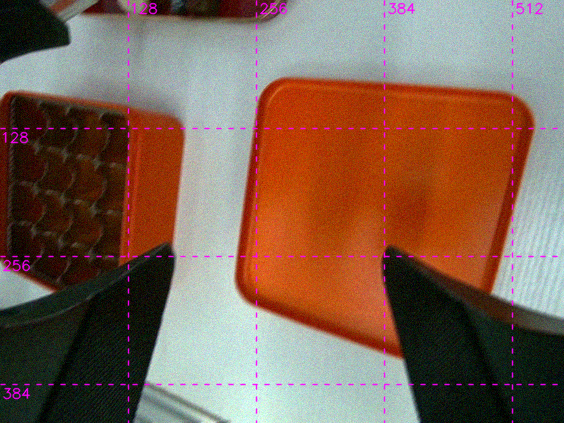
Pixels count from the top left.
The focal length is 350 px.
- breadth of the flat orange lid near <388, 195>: 191 millimetres
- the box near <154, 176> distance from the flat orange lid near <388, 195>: 190 millimetres
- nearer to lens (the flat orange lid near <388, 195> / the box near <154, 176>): the flat orange lid
